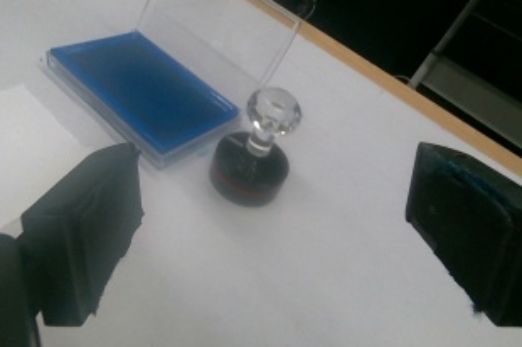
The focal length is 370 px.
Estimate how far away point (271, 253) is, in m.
0.23
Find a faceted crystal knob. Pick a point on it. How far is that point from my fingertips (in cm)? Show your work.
Where the fingertips would meet: at (274, 174), depth: about 11.2 cm
Faceted crystal knob: at (271, 106), depth: about 21.6 cm
Forward = object depth - fingertip depth = 21.6 - 11.2 = 10.4 cm
Right of the fingertips: about 0.7 cm
Down from the fingertips: about -3.4 cm
Total distance = sqrt(forward^2 + right^2 + down^2) = sqrt(10.4^2 + 0.7^2 + (-3.4)^2) = 11.0 cm
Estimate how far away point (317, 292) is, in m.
0.22
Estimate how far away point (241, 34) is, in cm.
29.5
